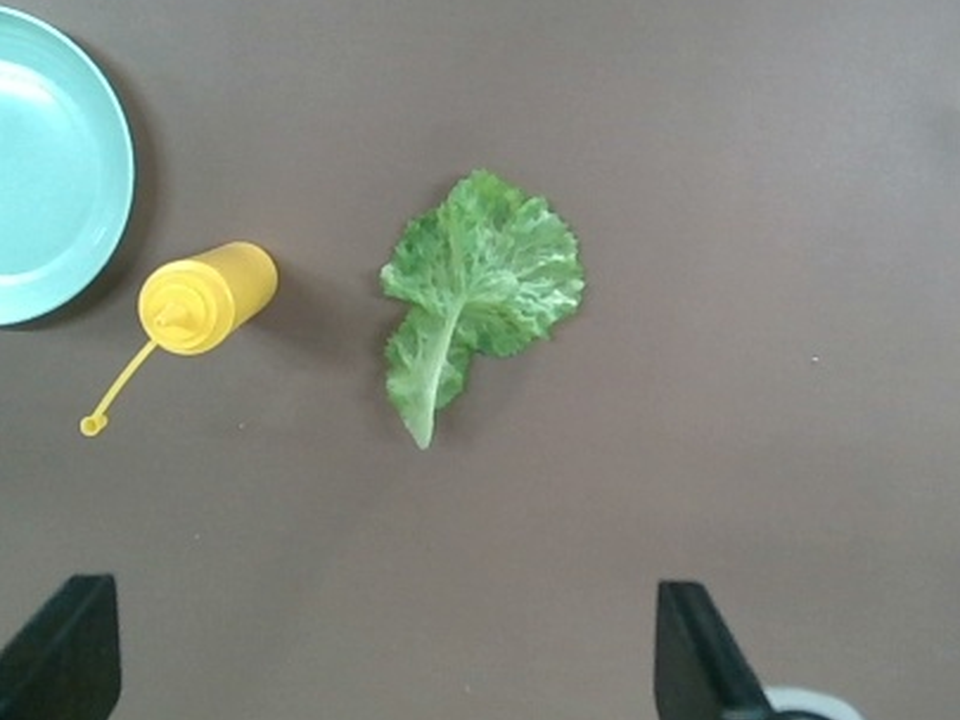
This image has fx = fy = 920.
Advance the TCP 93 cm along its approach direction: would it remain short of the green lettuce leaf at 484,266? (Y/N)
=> N.
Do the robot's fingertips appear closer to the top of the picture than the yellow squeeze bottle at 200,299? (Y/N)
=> N.
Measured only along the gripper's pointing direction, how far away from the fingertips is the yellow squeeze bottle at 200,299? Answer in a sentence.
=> In the gripper's forward direction, the gap from the tips to the yellow squeeze bottle at 200,299 measures 29 cm.
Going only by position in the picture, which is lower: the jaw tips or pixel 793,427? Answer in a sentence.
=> The jaw tips are lower in the picture.
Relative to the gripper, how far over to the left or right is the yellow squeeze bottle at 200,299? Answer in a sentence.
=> With respect to the gripper tips, the lateral displacement of the yellow squeeze bottle at 200,299 is 11 cm left.
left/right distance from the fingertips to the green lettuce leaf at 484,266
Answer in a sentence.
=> The lateral move that lines the hand up with the green lettuce leaf at 484,266 is 3 cm right.
